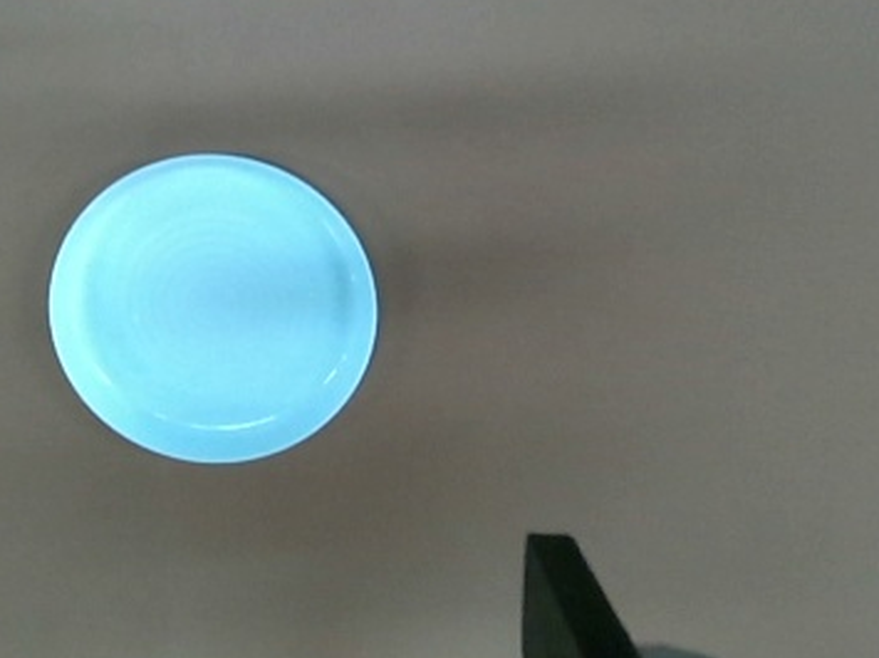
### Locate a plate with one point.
x=214, y=310

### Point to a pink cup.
not found

